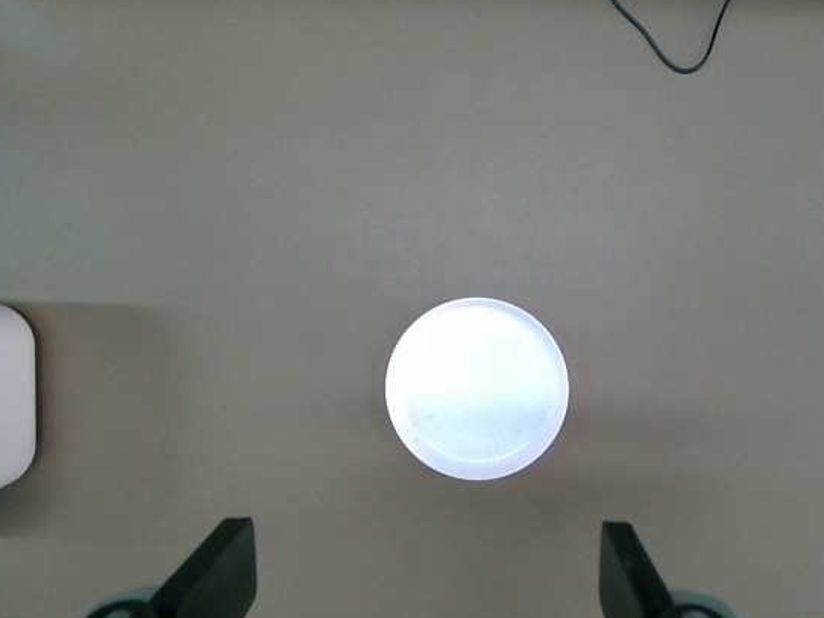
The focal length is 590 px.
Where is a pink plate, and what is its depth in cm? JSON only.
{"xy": [477, 387], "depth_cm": 61.2}
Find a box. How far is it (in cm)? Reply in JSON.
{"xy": [3, 397], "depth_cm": 58.2}
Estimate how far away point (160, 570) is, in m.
0.64
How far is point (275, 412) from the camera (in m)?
0.63
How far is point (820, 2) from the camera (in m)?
0.59
